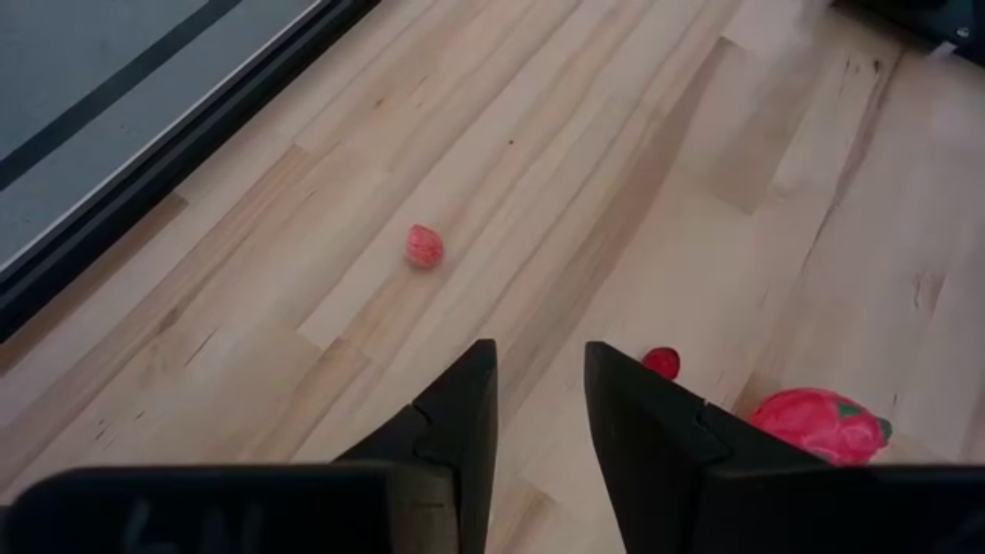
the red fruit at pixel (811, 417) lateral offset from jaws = right: 16.3 cm
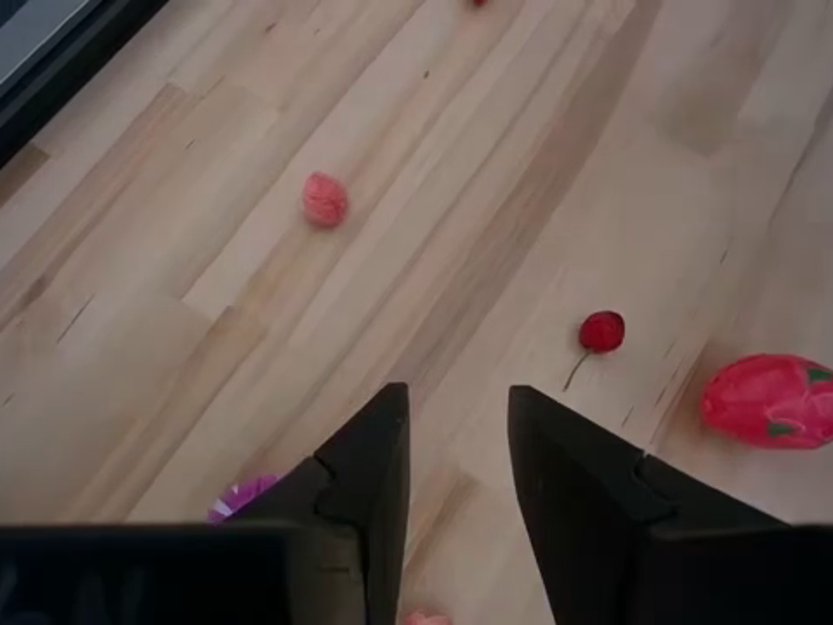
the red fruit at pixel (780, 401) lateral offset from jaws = right: 16.4 cm
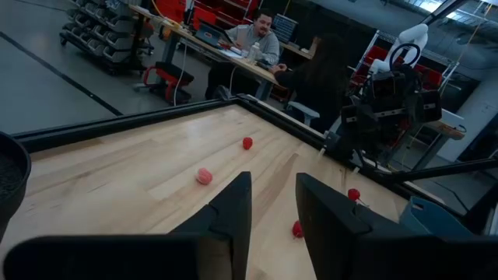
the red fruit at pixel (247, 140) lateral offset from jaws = left: 1.8 cm
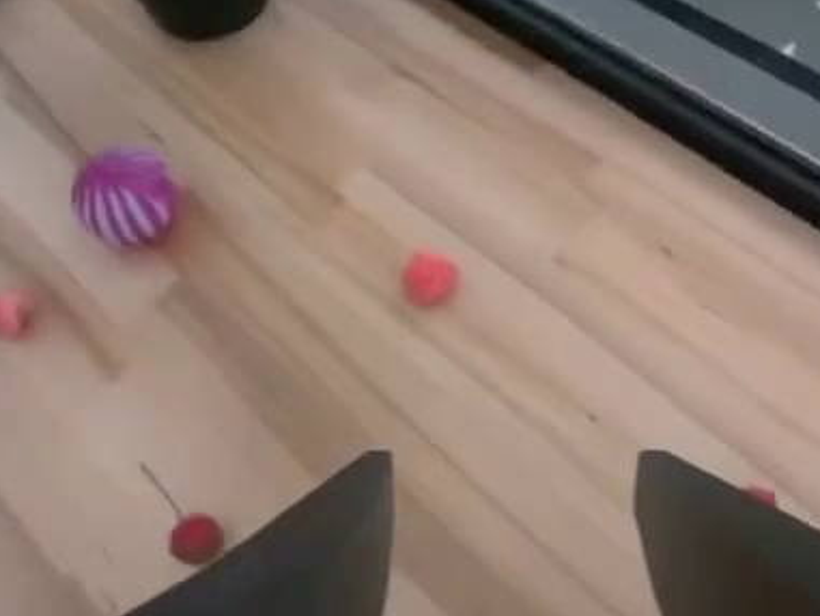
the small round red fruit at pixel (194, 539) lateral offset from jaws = left: 12.7 cm
